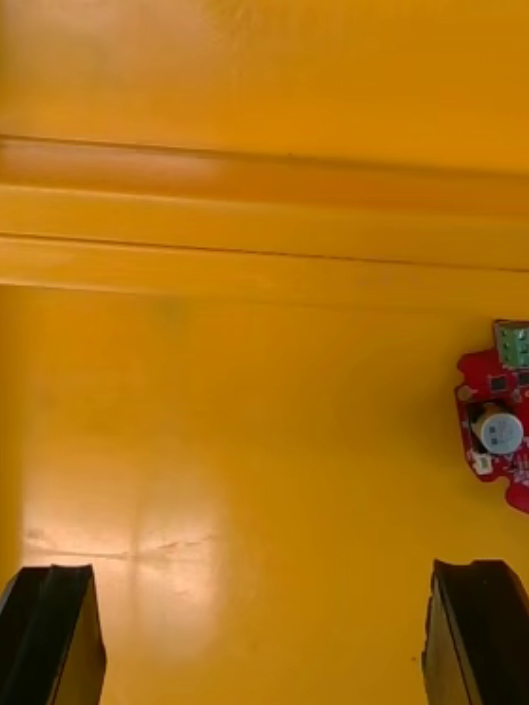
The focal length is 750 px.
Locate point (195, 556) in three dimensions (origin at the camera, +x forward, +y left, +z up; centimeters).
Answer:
(33.1, 2.9, -8.5)

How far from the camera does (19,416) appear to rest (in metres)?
0.307

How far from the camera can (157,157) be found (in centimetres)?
25.9

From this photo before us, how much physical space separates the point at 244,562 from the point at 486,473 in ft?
0.359

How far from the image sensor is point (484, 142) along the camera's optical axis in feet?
0.867

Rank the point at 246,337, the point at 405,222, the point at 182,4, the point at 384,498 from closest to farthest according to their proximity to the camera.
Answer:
the point at 405,222 → the point at 182,4 → the point at 246,337 → the point at 384,498

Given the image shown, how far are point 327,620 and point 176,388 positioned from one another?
12.6 cm

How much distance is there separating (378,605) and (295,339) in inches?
5.06

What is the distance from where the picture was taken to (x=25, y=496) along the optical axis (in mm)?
321

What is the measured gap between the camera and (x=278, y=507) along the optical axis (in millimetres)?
322

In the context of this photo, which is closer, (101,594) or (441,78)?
(441,78)

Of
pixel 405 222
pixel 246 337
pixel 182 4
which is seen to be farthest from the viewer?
pixel 246 337

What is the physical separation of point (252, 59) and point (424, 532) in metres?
0.206

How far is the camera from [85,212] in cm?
21.0

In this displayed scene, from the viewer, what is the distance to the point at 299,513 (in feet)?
1.059

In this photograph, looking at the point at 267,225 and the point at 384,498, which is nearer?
the point at 267,225

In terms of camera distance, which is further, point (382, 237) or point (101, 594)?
point (101, 594)

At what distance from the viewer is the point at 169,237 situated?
0.213 metres

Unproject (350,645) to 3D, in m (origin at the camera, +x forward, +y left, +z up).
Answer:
(0.348, -0.038, -0.127)

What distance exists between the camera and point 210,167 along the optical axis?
0.815 feet

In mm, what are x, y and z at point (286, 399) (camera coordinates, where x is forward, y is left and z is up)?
(303, -9, -18)

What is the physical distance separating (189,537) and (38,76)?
196mm

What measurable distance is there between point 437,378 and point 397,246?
0.100 meters
